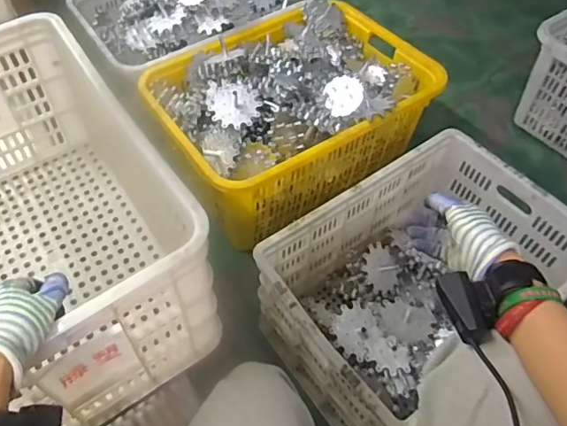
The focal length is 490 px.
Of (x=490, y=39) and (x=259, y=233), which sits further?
(x=490, y=39)

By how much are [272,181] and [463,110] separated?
92.3 cm

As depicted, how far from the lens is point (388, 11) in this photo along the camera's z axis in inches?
92.79

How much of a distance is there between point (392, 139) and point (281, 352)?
0.716 meters

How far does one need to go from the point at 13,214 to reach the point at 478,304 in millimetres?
738

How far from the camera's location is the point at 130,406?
0.670 meters

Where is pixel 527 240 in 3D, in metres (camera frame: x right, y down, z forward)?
(0.588, 0.062, 1.285)

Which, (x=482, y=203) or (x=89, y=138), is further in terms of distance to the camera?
(x=482, y=203)

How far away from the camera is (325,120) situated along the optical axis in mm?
1335

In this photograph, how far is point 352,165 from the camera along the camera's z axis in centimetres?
151.8

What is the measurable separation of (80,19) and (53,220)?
1.012 metres

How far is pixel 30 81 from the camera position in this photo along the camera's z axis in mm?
782

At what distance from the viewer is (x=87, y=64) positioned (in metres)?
0.668

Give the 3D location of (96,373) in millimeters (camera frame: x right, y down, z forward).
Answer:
(-219, 185, 570)

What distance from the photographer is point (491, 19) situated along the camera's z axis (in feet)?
6.529

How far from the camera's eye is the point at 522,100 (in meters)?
1.726

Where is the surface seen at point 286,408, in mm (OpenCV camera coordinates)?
(0, 234, 619)

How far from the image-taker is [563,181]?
167.5cm

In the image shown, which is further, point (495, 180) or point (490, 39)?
point (490, 39)

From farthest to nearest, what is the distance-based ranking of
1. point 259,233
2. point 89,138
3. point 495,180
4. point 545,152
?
point 545,152 > point 259,233 > point 495,180 > point 89,138

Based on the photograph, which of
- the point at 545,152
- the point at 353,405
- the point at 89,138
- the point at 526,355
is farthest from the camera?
the point at 545,152

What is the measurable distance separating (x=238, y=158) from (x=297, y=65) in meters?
0.315

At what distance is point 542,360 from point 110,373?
0.454 m
